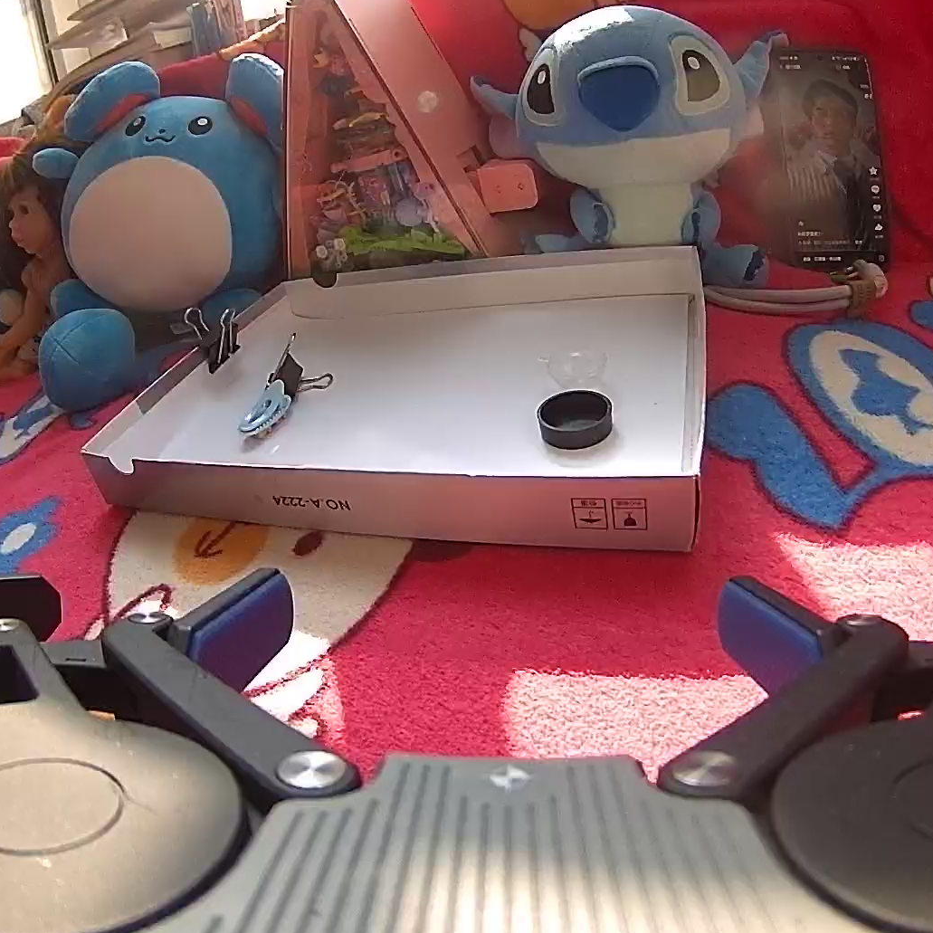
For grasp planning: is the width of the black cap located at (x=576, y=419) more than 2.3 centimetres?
yes
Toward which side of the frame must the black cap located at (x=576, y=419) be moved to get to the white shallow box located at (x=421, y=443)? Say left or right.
left
